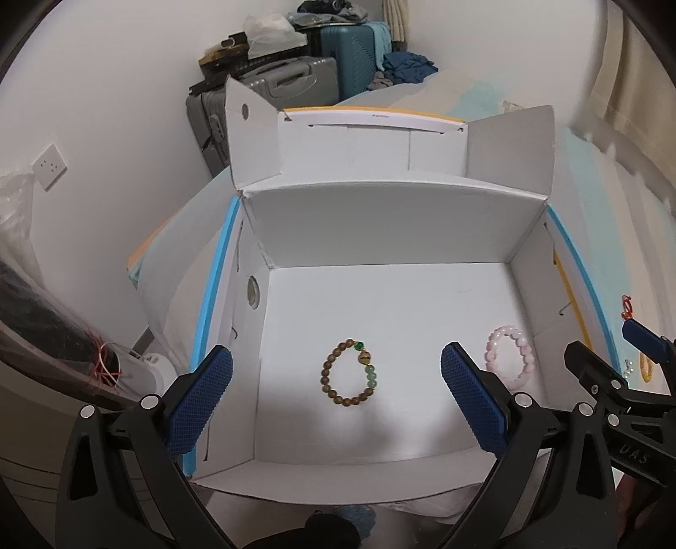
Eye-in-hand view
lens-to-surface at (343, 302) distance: 28.8 cm
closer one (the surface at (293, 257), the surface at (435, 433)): the surface at (435, 433)
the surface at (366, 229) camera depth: 26.3 cm
